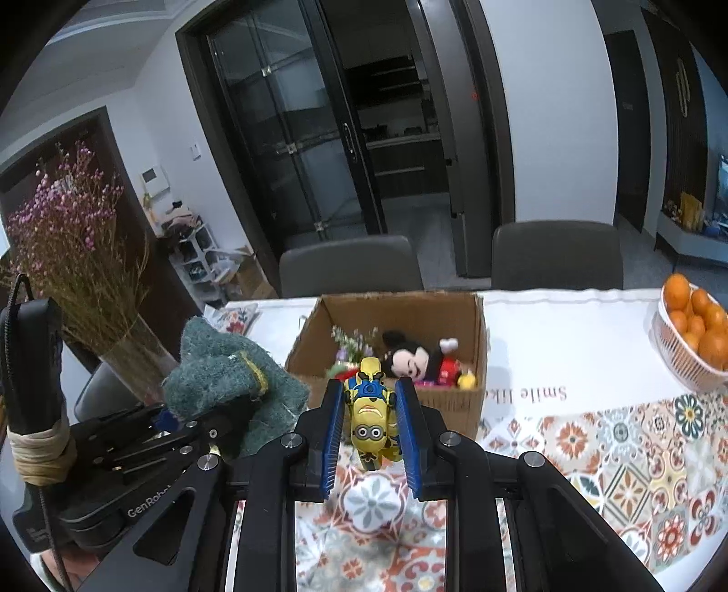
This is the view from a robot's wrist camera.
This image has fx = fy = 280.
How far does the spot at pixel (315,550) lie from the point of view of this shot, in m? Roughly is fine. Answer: Somewhere near 0.27 m.
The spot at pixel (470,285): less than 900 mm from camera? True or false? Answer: False.
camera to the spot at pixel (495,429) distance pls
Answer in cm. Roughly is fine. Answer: I'd say 35 cm.
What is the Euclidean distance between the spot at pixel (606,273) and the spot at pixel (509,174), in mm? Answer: 778 mm
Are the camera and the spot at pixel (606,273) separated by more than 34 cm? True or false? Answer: True.
